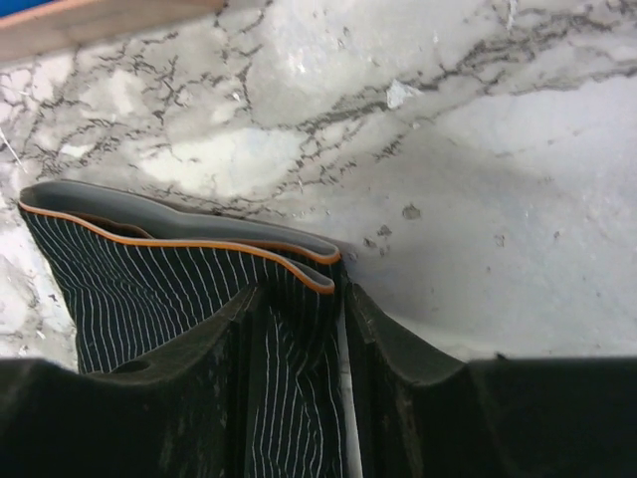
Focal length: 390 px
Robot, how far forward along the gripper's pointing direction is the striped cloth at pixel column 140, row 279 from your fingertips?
Approx. 19 mm.

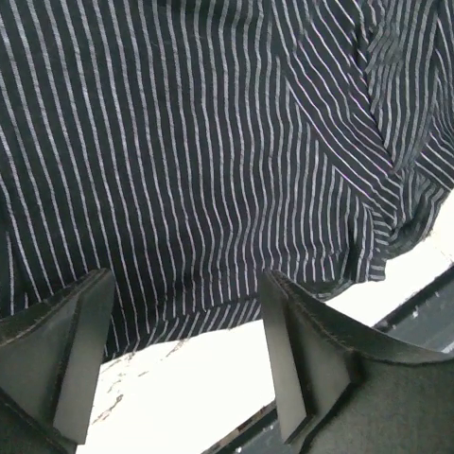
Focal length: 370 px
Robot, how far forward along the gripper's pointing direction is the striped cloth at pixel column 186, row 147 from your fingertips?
Approx. 42 mm.

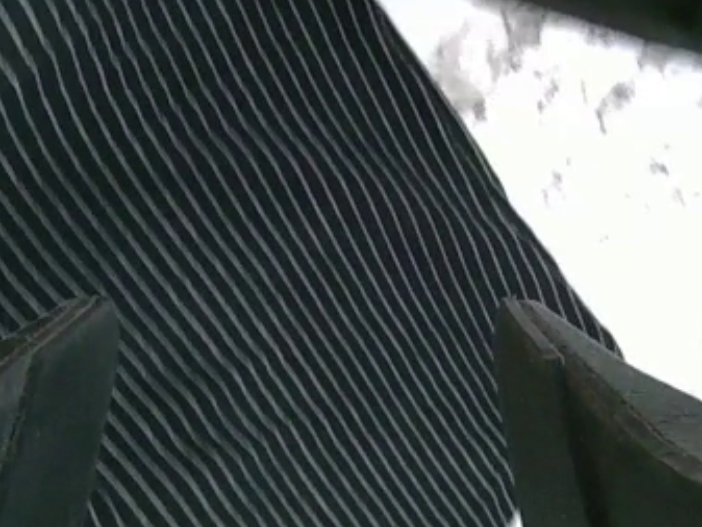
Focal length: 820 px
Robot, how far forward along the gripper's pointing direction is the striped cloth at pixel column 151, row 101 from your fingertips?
Approx. 83 mm.

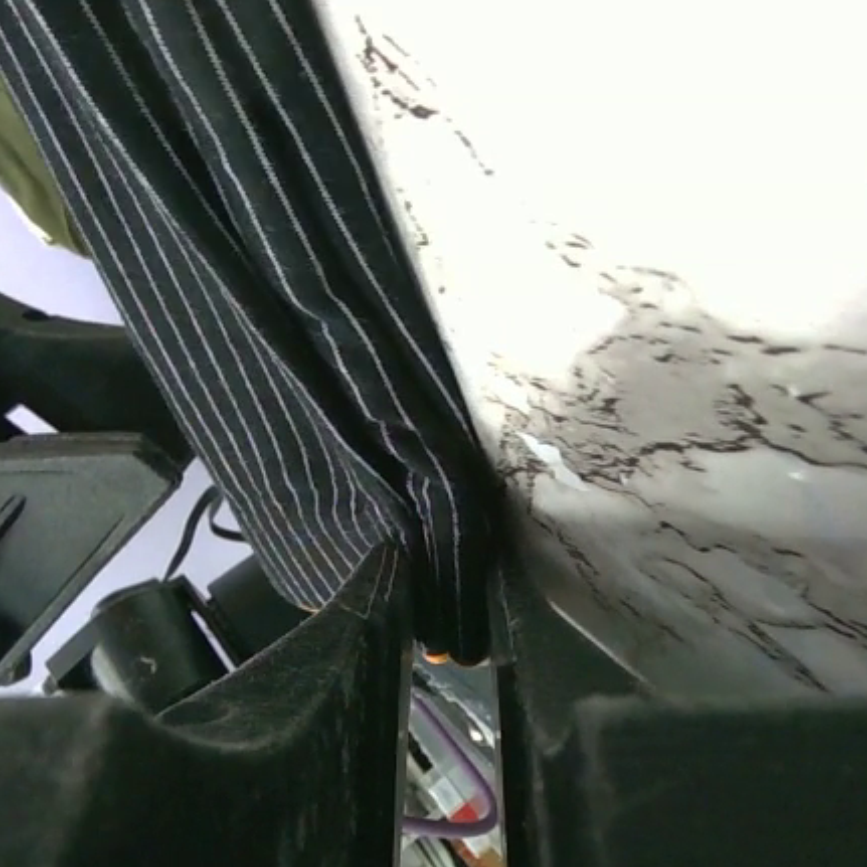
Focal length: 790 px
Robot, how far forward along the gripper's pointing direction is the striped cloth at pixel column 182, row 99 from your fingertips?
Approx. 22 mm.

